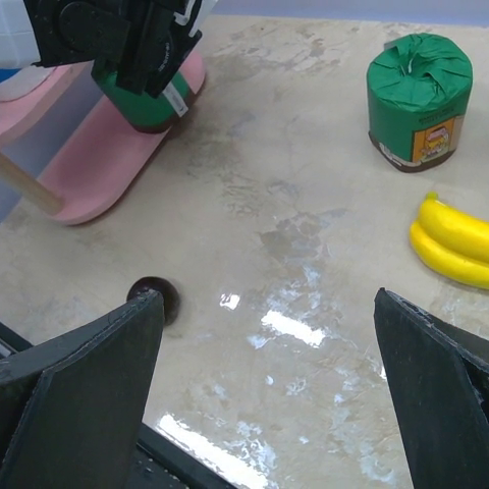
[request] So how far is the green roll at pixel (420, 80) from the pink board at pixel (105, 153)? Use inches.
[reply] 19.6 inches.
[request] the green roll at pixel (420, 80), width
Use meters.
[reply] 0.107 meters.
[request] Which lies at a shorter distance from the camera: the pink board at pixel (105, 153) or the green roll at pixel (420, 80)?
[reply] The green roll.
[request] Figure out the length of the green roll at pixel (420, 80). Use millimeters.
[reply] 154 millimeters.
